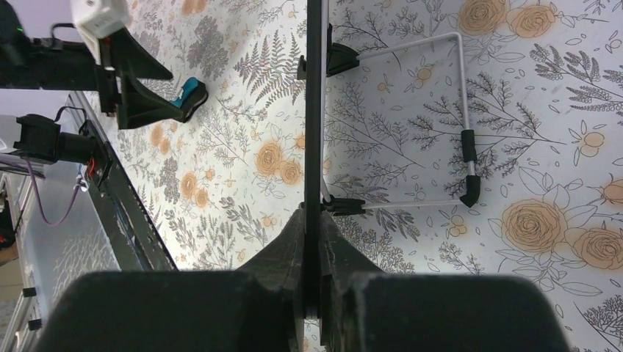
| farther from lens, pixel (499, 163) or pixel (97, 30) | pixel (97, 30) |
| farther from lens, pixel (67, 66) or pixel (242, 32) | pixel (242, 32) |
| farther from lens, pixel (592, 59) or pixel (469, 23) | pixel (469, 23) |
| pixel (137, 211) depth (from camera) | 569 millimeters |
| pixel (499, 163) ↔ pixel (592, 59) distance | 92 millimeters |
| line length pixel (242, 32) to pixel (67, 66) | 218 millimeters |
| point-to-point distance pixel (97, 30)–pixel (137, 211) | 334 millimeters |
